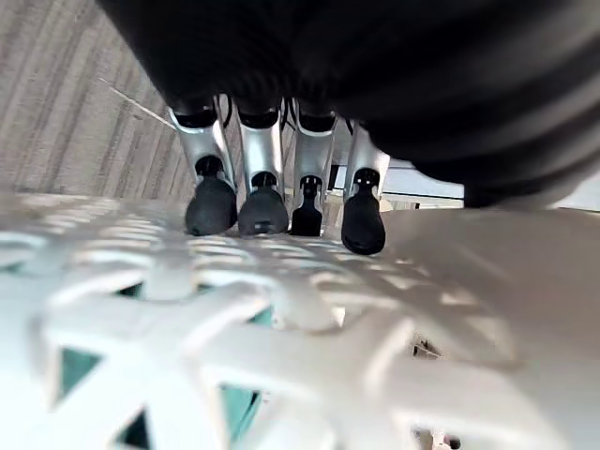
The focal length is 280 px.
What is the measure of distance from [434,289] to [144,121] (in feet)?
2.626

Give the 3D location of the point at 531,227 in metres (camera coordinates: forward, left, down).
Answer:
(0.080, -0.063, -0.002)

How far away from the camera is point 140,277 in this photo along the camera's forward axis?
0.059 metres

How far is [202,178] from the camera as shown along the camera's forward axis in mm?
115

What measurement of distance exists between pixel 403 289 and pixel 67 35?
0.785 meters

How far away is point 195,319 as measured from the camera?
0.164 feet

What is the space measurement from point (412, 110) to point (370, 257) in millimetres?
48

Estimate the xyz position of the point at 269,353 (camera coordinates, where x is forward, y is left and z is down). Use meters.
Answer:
(0.045, 0.006, 0.019)

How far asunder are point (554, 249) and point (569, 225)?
1.2cm

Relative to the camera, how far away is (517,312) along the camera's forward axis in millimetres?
62

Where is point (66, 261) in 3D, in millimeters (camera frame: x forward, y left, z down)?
(60, 51, 6)

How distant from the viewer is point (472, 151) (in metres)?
0.069

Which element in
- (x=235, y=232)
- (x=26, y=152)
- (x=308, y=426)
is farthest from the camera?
(x=26, y=152)

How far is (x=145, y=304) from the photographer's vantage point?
0.168 feet

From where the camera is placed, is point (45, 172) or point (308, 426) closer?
point (308, 426)

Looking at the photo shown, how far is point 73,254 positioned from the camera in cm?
6.3

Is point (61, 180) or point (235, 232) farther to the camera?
point (61, 180)

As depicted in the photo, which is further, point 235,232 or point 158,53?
point 235,232

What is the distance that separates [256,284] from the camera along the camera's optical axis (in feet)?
0.200

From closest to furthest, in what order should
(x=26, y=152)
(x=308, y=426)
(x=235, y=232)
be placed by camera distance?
(x=308, y=426) < (x=235, y=232) < (x=26, y=152)

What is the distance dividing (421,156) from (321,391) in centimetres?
6.5

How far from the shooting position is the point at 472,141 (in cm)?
6.6
